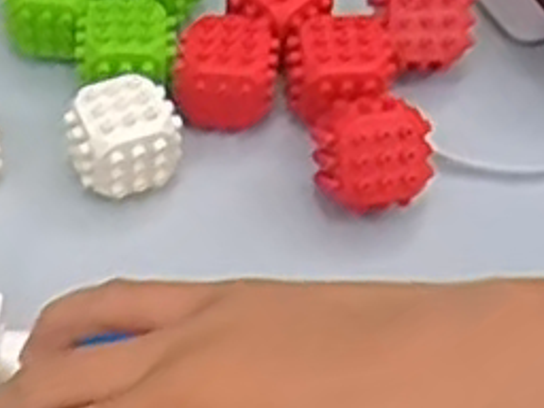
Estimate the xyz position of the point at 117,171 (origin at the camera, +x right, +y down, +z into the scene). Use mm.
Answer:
(-54, -12, 428)

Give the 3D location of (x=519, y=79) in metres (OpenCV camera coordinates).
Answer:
(0.095, -0.048, 0.497)

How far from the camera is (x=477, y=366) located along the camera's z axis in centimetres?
27.5

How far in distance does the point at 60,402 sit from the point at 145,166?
0.472 ft

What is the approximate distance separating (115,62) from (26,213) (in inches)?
2.52

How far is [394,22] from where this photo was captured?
0.47 metres

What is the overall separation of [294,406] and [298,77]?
0.20 meters

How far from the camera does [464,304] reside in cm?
29.1

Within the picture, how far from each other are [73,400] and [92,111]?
15.0 centimetres

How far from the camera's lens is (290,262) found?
44.6 centimetres

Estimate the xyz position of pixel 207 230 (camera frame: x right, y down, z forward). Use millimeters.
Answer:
(-23, 10, 444)

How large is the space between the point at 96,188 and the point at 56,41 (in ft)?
0.23

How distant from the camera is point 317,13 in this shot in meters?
0.47

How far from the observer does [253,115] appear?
1.489 feet

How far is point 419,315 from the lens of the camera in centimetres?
28.9

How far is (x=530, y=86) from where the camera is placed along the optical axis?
1.624ft

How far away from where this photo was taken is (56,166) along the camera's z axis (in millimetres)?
447
